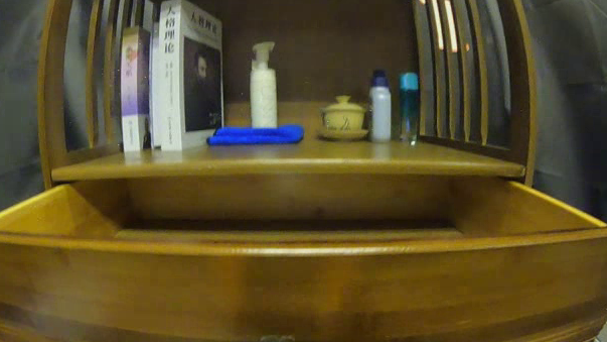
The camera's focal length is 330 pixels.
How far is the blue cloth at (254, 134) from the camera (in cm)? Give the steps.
Actual size ≈ 14.6 cm
Opposite edges: (210, 136), (303, 133)
Size in the image = √((303 − 210)² + (136 − 133)²) = 93 px
Distance from the camera = focal length × actual size / size in the image = 330 × 14.6 / 93 = 51.8 cm
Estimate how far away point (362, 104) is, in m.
0.61
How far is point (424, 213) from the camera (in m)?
0.47
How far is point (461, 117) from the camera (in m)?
0.41
